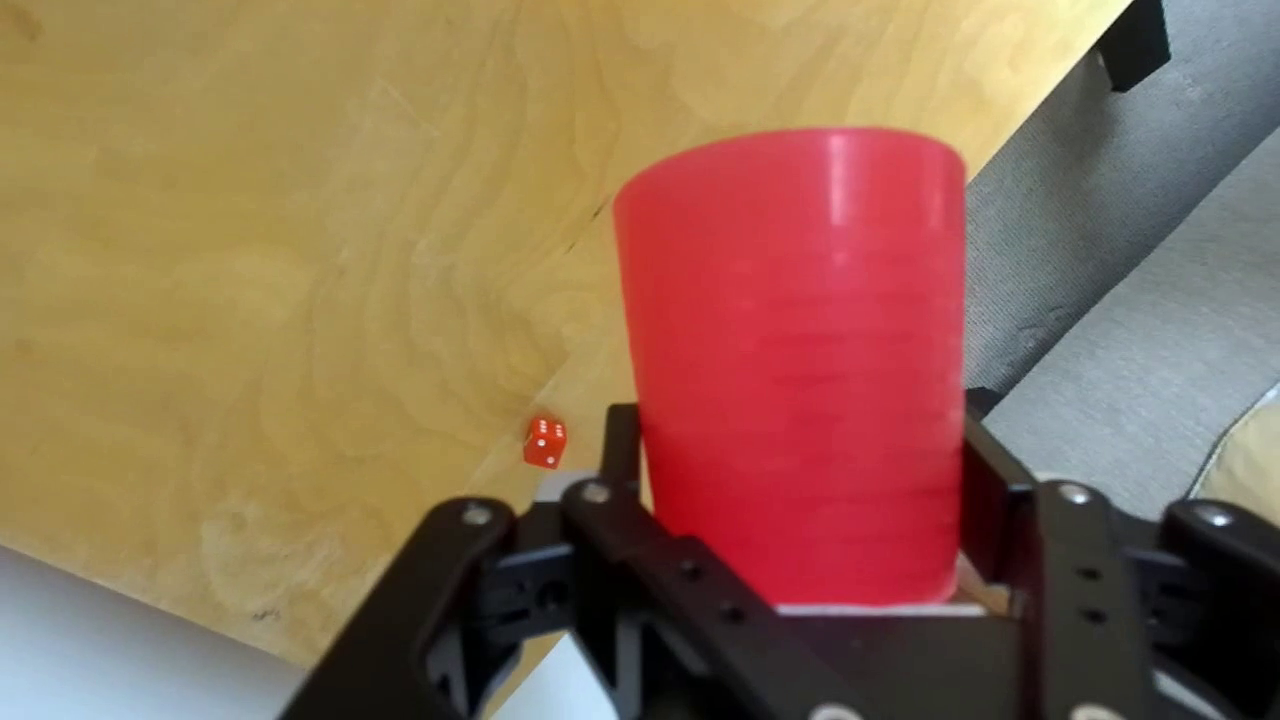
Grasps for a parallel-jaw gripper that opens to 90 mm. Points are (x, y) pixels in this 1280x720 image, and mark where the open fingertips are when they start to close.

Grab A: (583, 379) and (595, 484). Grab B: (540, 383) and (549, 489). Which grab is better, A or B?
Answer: B

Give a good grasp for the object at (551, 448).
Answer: [[501, 427], [583, 450]]

